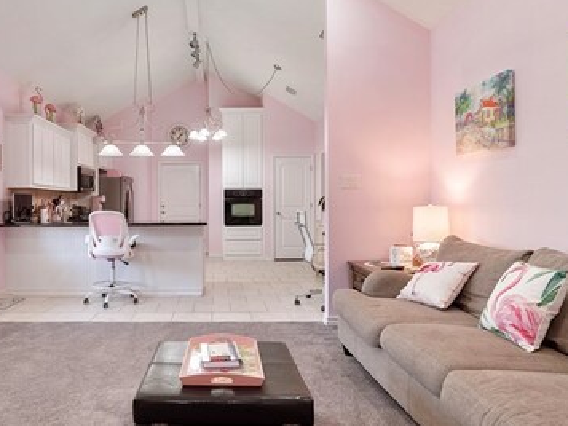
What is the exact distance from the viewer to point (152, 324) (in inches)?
149

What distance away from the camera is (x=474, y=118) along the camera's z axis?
3550 millimetres

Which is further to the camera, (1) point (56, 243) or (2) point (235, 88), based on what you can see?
(2) point (235, 88)

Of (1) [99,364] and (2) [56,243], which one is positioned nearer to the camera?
(1) [99,364]

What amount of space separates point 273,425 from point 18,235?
4388 millimetres

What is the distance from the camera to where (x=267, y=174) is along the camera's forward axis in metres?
8.40

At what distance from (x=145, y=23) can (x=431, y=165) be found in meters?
3.80

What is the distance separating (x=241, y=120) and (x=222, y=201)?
157 centimetres

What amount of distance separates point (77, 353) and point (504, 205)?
3.13 meters

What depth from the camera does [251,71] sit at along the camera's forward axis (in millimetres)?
7404

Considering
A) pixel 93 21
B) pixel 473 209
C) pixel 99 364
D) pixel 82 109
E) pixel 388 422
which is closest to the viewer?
pixel 388 422

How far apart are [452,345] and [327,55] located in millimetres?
2787

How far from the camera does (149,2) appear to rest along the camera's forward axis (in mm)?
4925

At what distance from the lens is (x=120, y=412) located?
7.24 ft

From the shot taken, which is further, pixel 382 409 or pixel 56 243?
pixel 56 243

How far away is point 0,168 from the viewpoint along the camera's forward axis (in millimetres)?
4549

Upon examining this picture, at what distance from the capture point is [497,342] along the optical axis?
2227 mm

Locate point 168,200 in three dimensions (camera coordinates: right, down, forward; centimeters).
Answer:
(-240, -27, 882)

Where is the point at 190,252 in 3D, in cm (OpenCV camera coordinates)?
(-112, 46, 511)

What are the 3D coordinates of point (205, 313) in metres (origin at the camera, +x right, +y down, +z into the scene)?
(-0.79, 0.97, 4.25)

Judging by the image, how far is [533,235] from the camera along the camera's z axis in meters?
3.02

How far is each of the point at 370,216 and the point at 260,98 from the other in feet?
17.2

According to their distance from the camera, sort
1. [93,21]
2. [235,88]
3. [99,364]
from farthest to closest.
[235,88] > [93,21] > [99,364]
